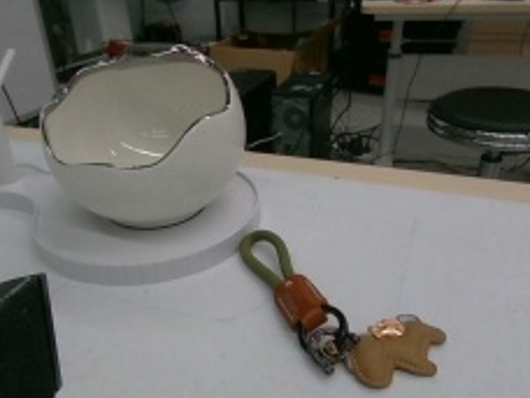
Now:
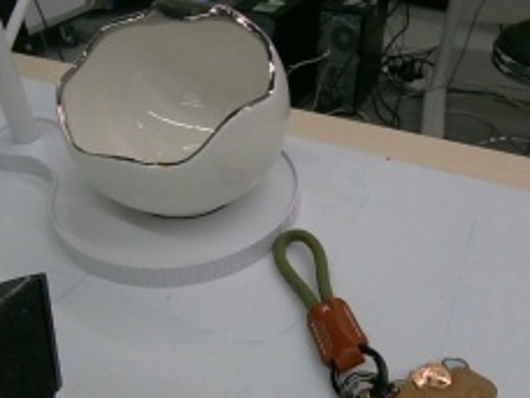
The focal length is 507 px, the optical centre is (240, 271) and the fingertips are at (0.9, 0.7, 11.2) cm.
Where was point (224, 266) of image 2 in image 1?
[196, 262]
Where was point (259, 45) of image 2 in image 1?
[215, 75]
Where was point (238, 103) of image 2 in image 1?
[200, 114]
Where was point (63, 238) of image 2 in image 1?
[47, 250]
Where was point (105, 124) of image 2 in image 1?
[84, 153]
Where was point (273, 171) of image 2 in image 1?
[233, 186]
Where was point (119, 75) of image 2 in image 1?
[96, 112]
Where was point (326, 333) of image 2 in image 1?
[291, 301]
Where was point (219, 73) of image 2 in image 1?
[181, 106]
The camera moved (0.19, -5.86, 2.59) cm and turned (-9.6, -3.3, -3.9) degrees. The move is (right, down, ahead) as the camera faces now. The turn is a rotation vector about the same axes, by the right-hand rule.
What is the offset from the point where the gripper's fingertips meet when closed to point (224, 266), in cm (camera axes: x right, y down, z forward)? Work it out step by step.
Same point in image 1: (196, 262)
Lens distortion: small
Corrected for the turn = (196, 262) rotated by (9.6, 3.3, 3.9) degrees = (228, 174)
Parallax in y = 174 - 266 = -92 px
Pixels from centre = 174 - 271 = -97 px
Depth = (focal length * move down - pixels from centre * move ahead) / parallax = (507 * (-5.86) - (-97) * 2.59) / (-92) = (-2971.02 - (-251.23)) / (-92) = -2719.79 / (-92) = 29.6 cm
Right of the camera = (x - centre x) * depth / focal length = (224 - 240) * 29.6 / 507 = -0.9 cm
Down from the camera = (y - centre y) * depth / focal length = (266 - 271) * 29.6 / 507 = -0.3 cm
Offset = (right, down, depth) - fingertips = (-0.9, -0.3, 29.6) - (0.9, 0.7, 11.2) = (-1.8, -1.0, 18.4) cm
Between the fingers? no
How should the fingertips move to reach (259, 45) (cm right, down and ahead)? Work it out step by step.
Same point in image 1: (215, 75)
Lens distortion: small
Corrected for the turn = (215, 75) rotated by (9.6, 3.3, 3.9) degrees = (261, -31)
Parallax in y = -31 - 45 = -76 px
Pixels from centre = -31 - 271 = -302 px
Depth = (focal length * move down - pixels from centre * move ahead) / parallax = (507 * (-5.86) - (-302) * 2.59) / (-76) = (-2971.02 - (-782.18)) / (-76) = -2188.84 / (-76) = 28.8 cm
Right of the camera = (x - centre x) * depth / focal length = (259 - 240) * 28.8 / 507 = 1.1 cm
Down from the camera = (y - centre y) * depth / focal length = (45 - 271) * 28.8 / 507 = -12.8 cm
Offset = (right, down, depth) - fingertips = (1.1, -12.8, 28.8) - (0.9, 0.7, 11.2) = (0.2, -13.5, 17.6) cm
Between the fingers? no
